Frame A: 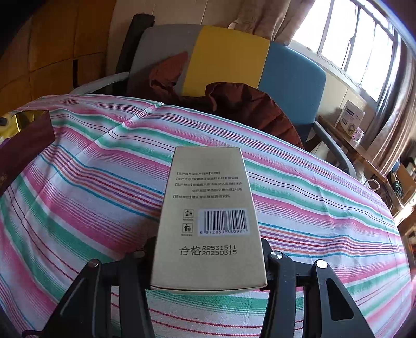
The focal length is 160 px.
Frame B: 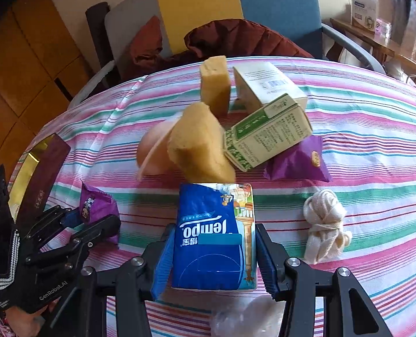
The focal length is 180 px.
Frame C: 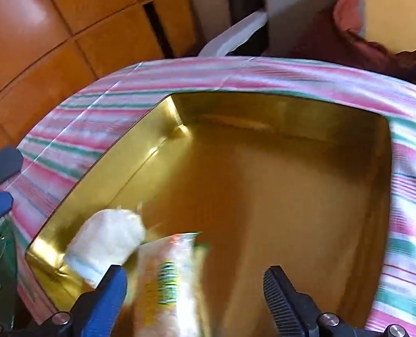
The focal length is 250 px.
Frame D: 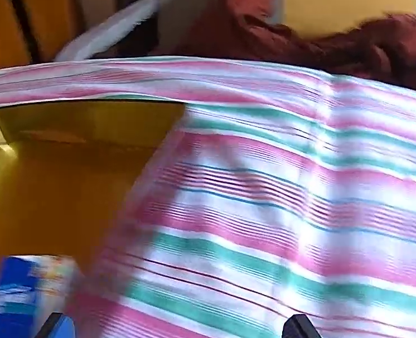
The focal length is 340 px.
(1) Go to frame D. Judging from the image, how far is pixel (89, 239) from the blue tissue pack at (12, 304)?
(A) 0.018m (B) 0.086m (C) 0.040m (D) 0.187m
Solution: (B) 0.086m
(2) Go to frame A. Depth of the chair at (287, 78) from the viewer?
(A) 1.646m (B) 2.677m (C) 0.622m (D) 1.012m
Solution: (C) 0.622m
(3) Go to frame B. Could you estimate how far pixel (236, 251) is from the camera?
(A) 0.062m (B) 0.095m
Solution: (B) 0.095m
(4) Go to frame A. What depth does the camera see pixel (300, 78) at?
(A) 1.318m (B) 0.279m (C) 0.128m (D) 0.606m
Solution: (D) 0.606m
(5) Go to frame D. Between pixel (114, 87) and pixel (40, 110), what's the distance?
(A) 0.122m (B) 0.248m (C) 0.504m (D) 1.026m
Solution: (A) 0.122m
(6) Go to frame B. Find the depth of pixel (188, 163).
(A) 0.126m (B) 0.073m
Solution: (A) 0.126m
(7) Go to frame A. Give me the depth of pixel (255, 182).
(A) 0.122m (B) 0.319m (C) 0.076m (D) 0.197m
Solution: (D) 0.197m
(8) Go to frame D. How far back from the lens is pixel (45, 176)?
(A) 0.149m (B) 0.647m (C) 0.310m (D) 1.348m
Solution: (C) 0.310m
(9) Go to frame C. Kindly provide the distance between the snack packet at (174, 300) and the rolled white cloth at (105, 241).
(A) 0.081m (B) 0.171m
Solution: (A) 0.081m
